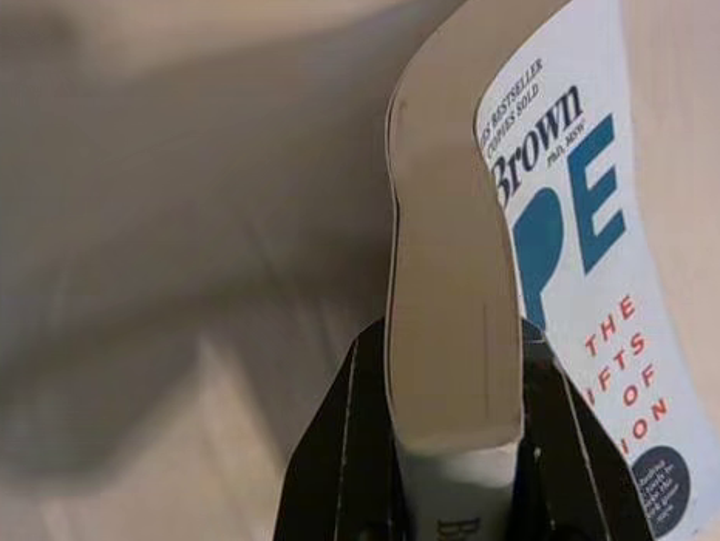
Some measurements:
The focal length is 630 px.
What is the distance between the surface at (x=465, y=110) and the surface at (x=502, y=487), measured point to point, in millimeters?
56

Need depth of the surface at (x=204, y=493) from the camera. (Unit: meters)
0.11

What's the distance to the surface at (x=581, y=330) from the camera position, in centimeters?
15

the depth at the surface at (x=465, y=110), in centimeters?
10

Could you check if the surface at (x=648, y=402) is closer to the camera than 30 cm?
Yep.

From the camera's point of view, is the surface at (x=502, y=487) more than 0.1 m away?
Nope.

